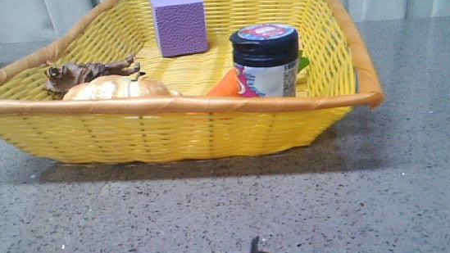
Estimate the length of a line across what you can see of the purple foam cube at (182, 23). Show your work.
Actual span: about 6.2 cm
Opposite edges: (155, 27), (204, 20)
Apparent span = sqrt((204 - 155)^2 + (27 - 20)^2) = 49 px
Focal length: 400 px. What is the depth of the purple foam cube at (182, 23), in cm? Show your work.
Distance = focal length * actual span / apparent span = 400 * 6.2 / 49 = 50.6 cm
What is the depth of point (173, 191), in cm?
28.0
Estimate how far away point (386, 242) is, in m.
0.223
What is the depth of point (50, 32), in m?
0.738
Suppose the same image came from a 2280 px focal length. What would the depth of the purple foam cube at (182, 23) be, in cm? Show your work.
Distance = focal length * actual span / apparent span = 2280 * 6.2 / 49 = 288.5 cm
